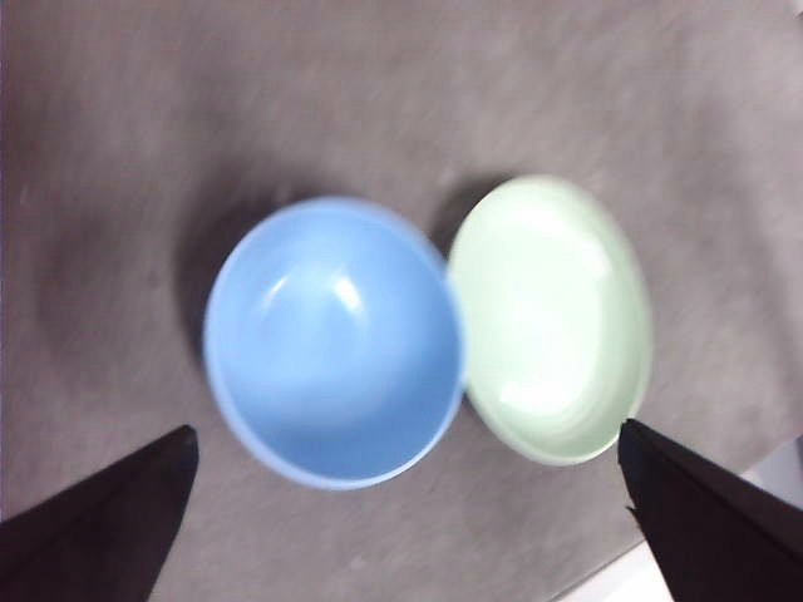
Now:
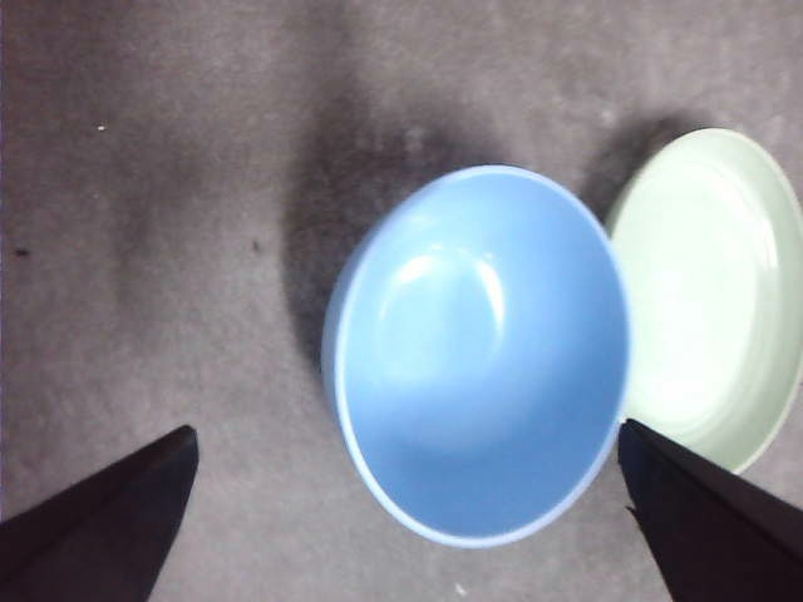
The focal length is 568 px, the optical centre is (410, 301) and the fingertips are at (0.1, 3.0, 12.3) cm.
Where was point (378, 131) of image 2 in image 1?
[251, 188]
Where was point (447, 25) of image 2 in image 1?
[304, 112]
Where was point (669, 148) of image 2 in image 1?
[493, 194]
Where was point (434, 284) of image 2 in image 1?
[301, 301]
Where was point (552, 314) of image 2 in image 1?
[400, 322]
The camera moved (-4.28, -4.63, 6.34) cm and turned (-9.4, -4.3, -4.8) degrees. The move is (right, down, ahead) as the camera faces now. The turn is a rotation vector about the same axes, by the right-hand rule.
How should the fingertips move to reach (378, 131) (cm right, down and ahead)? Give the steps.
Same point in image 1: (251, 188)
Lens distortion: small
Without the rotation = (251, 188) rotated by (9.4, 4.3, 4.8) degrees = (304, 78)
Shift in x = 304 - 378 = -74 px
Pixels from centre = 304 - 410 = -106 px
Depth = (focal length * move right - pixels from centre * move ahead) / shift = (568 * (-4.28) - (-106) * 6.34) / (-74) = (-2431.04 - (-672.04)) / (-74) = -1759 / (-74) = 23.8 cm
Right of the camera = (x - centre x) * depth / focal length = (378 - 410) * 23.8 / 568 = -1.3 cm
Down from the camera = (y - centre y) * depth / focal length = (131 - 301) * 23.8 / 568 = -7.1 cm
Offset = (right, down, depth) - fingertips = (-1.3, -7.1, 23.8) - (0.1, 3.0, 12.3) = (-1.4, -10.1, 11.5) cm
Between the fingers? no
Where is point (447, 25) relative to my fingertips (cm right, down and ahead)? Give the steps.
Same point in image 1: (304, 112)
Lens distortion: small
Without the rotation = (304, 112) rotated by (9.4, 4.3, 4.8) degrees = (363, -3)
Shift in x = 363 - 447 = -84 px
Pixels from centre = 363 - 410 = -47 px
Depth = (focal length * move right - pixels from centre * move ahead) / shift = (568 * (-4.28) - (-47) * 6.34) / (-84) = (-2431.04 - (-297.98)) / (-84) = -2133.06 / (-84) = 25.4 cm
Right of the camera = (x - centre x) * depth / focal length = (447 - 410) * 25.4 / 568 = 1.7 cm
Down from the camera = (y - centre y) * depth / focal length = (25 - 301) * 25.4 / 568 = -12.3 cm
Offset = (right, down, depth) - fingertips = (1.7, -12.3, 25.4) - (0.1, 3.0, 12.3) = (1.6, -15.3, 13.1) cm
Between the fingers? no
